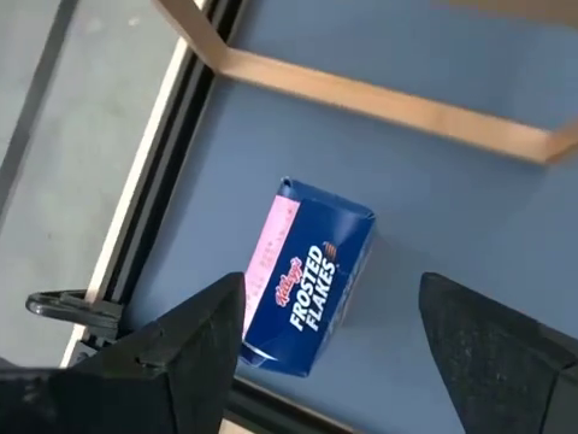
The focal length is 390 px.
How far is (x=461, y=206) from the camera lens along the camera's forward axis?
10.31 inches

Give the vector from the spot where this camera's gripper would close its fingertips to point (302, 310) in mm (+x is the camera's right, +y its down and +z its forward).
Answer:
(-7, 17, 46)

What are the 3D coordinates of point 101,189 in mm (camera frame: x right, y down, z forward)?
(-656, -95, 1380)

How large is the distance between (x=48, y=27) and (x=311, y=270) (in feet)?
5.848

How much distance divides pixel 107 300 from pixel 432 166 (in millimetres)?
257

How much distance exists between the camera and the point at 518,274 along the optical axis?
0.823 ft

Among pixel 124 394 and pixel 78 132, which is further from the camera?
pixel 78 132

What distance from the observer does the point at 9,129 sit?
1500mm

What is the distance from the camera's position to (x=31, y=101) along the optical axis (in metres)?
1.486

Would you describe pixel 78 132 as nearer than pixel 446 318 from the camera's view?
No

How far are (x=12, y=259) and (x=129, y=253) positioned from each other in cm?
146.6

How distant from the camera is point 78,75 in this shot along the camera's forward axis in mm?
1442

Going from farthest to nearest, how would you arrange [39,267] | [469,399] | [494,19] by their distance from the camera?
[39,267], [494,19], [469,399]

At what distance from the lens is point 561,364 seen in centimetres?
5.8

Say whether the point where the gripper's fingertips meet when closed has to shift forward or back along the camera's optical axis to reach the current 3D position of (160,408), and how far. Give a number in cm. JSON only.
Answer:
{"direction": "back", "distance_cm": 5.2}

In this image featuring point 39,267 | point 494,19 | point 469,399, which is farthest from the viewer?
point 39,267

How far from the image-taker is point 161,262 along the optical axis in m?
0.309

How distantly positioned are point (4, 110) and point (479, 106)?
178.0 cm

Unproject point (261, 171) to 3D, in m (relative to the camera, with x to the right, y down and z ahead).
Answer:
(-0.020, -0.034, 0.297)

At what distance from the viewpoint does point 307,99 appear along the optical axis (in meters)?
0.292

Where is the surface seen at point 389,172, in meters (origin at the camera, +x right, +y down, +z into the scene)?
(0.071, -0.031, 0.275)

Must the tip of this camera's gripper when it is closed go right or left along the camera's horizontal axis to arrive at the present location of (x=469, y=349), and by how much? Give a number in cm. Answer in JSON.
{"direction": "right", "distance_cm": 2.4}

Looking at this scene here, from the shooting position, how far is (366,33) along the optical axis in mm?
288

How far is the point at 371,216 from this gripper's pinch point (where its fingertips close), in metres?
0.057

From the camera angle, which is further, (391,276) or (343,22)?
(343,22)

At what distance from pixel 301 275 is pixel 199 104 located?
0.658 feet

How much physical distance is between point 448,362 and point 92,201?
1.491 meters
